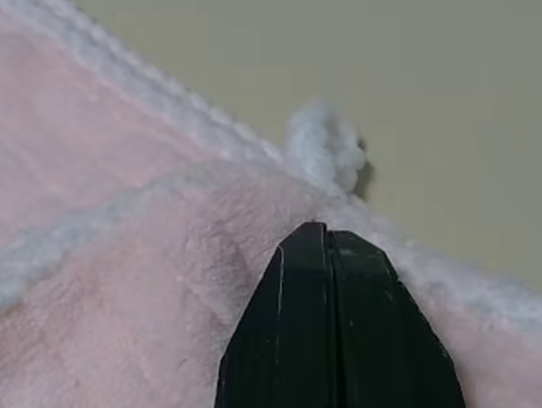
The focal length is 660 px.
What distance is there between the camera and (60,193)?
0.516 feet

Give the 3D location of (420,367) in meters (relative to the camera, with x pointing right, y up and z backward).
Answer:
(0.020, -0.021, -0.085)

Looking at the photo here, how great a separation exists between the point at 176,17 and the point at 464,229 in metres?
0.12

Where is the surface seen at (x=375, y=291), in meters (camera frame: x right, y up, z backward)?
(0.016, -0.013, -0.097)

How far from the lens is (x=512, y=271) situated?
0.466 feet

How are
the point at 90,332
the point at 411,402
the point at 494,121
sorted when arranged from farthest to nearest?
the point at 494,121
the point at 90,332
the point at 411,402

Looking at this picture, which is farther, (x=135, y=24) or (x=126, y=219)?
(x=135, y=24)

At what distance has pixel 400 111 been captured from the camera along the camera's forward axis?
179 mm

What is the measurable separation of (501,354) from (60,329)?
3.02 inches

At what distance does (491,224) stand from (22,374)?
105mm

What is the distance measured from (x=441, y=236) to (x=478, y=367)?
0.04 metres

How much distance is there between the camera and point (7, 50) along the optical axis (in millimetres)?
200

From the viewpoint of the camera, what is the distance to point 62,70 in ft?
0.62

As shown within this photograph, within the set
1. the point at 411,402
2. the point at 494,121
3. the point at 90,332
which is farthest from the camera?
the point at 494,121

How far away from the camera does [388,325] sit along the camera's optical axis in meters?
0.09

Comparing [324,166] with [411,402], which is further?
[324,166]

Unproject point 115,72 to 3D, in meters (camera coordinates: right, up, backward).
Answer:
(-0.044, 0.037, -0.183)

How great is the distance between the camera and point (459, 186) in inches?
6.27

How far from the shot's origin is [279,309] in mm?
96

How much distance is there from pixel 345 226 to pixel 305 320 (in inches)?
1.37

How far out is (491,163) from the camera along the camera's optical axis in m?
0.16

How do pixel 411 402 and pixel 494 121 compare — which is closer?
pixel 411 402

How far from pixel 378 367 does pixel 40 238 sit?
0.251 feet
